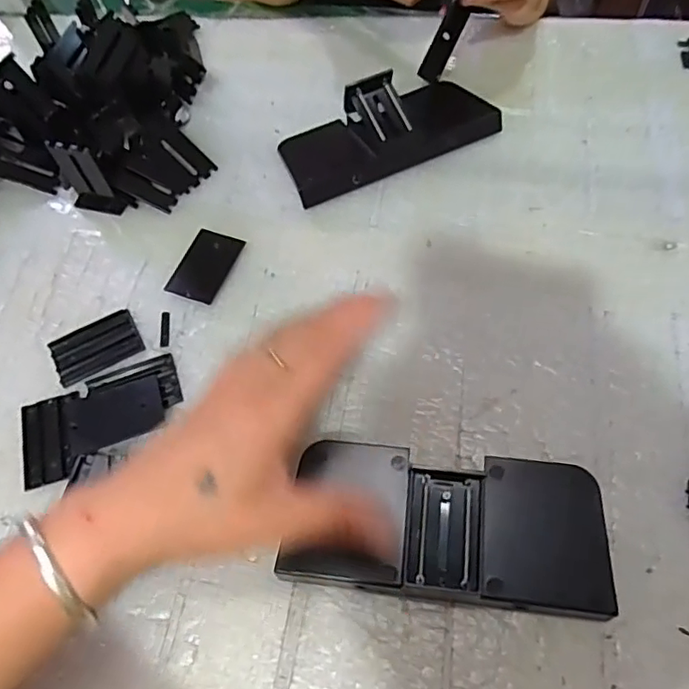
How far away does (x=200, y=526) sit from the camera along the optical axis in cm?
24.4

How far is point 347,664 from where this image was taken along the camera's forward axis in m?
0.29

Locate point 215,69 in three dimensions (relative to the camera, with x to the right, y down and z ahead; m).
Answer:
(-0.112, -0.240, 0.504)

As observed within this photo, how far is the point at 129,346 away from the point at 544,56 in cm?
41.1

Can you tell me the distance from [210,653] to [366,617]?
8.2 cm

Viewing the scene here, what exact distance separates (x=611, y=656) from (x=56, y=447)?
324 millimetres

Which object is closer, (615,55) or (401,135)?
(401,135)

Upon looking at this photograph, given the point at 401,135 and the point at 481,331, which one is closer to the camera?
the point at 481,331

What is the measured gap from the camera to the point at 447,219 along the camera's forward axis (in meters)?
0.41

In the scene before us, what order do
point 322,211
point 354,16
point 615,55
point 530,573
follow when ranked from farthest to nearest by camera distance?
point 354,16, point 615,55, point 322,211, point 530,573

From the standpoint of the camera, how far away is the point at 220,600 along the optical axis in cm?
30.9

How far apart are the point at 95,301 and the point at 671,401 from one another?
376 millimetres

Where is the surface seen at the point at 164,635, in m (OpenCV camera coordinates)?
(-0.093, 0.151, 0.300)

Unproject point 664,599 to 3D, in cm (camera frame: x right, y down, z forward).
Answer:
(16.4, 13.1, 29.6)

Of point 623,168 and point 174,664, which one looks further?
point 623,168

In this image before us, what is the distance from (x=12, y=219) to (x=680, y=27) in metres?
0.57

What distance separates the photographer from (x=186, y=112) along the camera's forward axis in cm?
47.9

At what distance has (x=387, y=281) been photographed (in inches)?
15.54

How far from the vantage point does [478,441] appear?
340mm

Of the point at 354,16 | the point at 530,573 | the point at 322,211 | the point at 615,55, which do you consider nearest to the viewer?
the point at 530,573

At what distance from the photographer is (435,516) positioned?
299 mm

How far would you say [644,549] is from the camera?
0.31 metres

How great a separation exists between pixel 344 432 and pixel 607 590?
0.16 m
